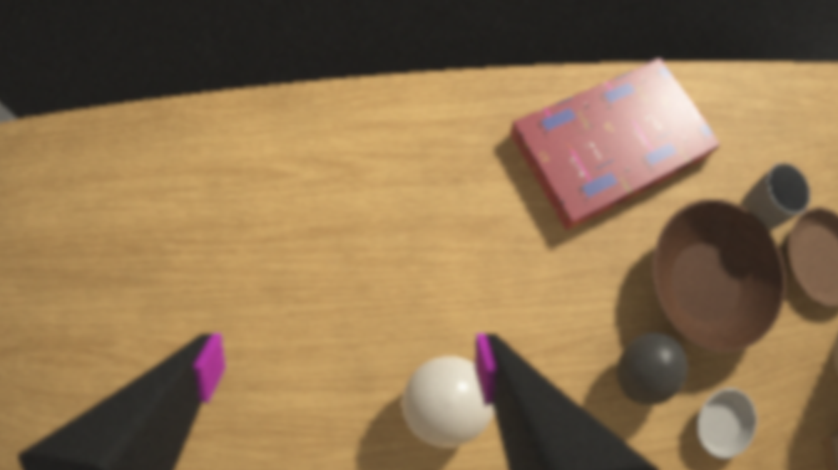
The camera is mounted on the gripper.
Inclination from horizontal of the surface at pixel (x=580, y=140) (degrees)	0
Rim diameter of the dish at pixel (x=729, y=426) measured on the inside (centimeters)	5.4
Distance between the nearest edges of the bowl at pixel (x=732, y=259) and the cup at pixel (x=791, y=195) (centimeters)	0.7
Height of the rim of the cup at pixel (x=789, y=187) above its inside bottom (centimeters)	5.3
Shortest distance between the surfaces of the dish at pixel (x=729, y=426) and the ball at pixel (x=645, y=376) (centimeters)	3.2
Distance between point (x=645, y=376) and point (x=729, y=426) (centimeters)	11.7
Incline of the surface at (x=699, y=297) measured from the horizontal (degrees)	0
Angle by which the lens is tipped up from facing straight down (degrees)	19
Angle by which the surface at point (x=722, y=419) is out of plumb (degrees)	90
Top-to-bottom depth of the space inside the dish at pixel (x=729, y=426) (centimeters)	1.3
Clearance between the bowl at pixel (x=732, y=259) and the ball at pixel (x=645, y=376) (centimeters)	0.8
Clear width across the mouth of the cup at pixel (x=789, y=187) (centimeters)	4.6
